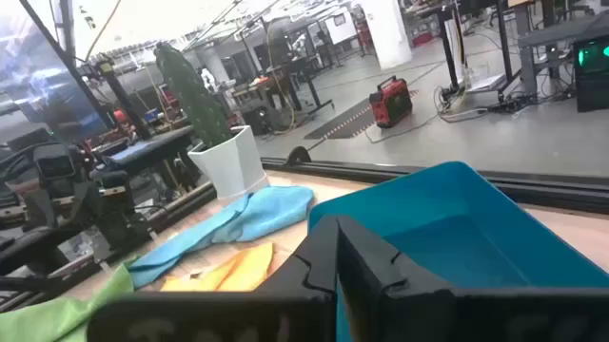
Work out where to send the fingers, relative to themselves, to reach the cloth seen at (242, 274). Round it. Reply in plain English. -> It's 10cm left, 23cm down and 26cm forward.
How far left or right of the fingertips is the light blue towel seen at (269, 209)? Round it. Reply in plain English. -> Maybe 7cm left.
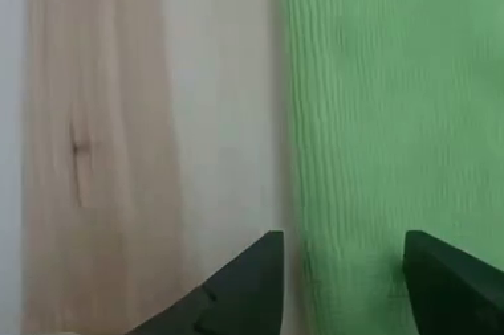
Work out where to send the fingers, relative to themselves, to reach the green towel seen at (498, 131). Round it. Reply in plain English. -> It's 5cm right, 2cm up and 4cm forward.
